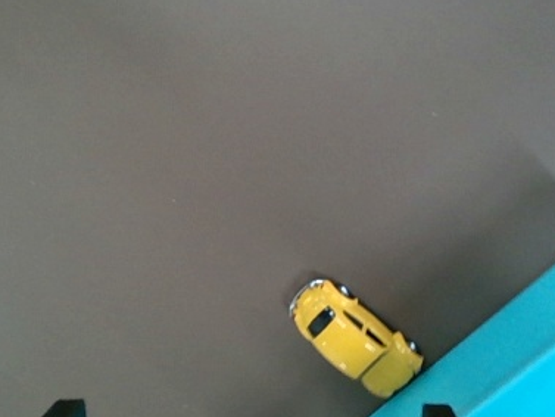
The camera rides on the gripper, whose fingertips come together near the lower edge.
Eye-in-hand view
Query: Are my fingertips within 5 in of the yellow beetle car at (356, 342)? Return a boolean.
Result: false
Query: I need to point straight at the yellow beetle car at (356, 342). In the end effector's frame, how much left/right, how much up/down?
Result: 2.2 in right; 2.6 in down
